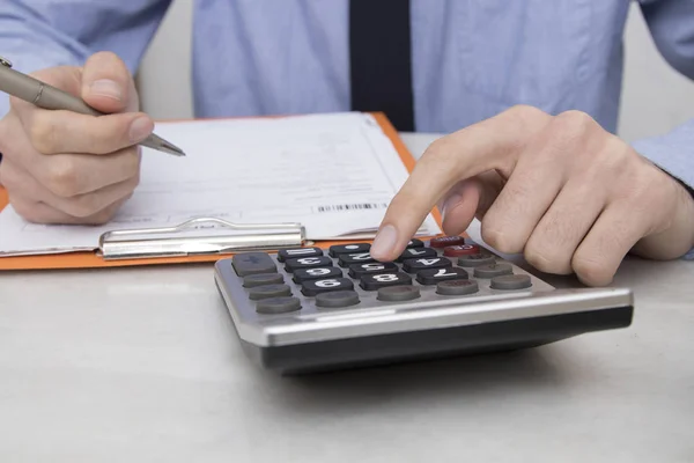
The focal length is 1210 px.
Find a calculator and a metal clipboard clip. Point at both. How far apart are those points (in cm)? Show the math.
Calculator: pixel (401, 306), depth ≈ 44.9 cm
Metal clipboard clip: pixel (197, 243), depth ≈ 60.8 cm
Gap across the image ≈ 9.8 cm
Depth gap = 60.8 - 44.9 = 15.9 cm
Distance = sqrt(gap across the image^2 + depth gap^2) = sqrt(9.8^2 + 15.9^2) = 18.7 cm
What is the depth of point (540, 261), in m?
0.55
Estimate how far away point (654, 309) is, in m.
0.54
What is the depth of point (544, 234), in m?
0.55
